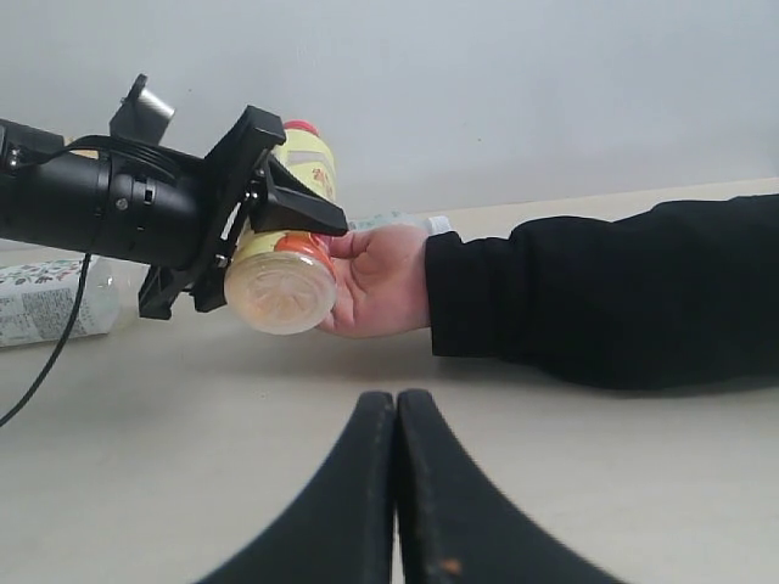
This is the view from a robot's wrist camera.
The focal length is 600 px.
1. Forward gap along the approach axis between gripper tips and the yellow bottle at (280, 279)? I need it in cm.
19.9 centimetres.
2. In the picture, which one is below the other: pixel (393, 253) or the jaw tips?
The jaw tips.
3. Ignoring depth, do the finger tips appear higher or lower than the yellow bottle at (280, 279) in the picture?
Lower.
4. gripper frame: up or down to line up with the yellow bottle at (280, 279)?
Down.
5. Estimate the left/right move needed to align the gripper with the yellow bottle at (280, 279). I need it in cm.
5.7 centimetres to the left.
